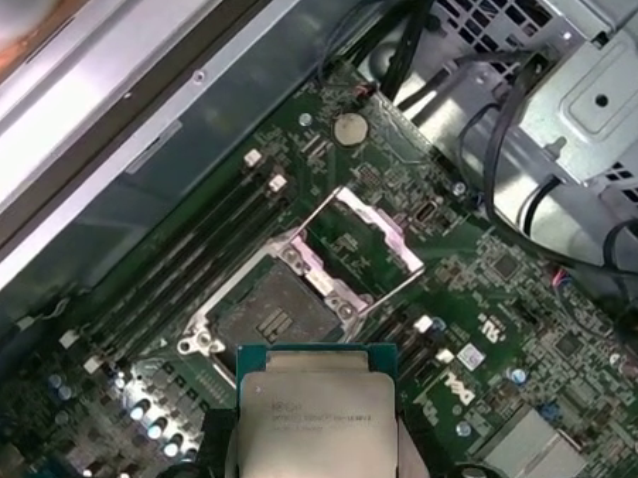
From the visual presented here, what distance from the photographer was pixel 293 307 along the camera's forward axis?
332 mm

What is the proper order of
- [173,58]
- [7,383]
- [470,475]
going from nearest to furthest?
[470,475] < [173,58] < [7,383]

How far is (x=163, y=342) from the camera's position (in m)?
0.330

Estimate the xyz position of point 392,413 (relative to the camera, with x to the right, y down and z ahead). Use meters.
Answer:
(0.020, 0.047, 0.155)

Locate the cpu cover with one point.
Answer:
(372,235)

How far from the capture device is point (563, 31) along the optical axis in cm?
27.1

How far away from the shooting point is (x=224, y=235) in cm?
33.2

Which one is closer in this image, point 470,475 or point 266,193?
point 470,475

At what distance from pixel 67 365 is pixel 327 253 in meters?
0.168

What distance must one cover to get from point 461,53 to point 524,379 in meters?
0.204

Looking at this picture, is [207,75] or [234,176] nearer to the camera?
[207,75]

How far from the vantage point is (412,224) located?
0.339 meters

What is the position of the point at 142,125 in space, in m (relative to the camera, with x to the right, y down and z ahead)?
(-0.060, -0.038, 0.185)

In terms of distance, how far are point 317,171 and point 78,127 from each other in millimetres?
159

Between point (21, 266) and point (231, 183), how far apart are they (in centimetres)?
16.2

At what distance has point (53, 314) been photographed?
30.9 cm

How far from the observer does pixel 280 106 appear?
337 mm

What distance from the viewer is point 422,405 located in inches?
13.25
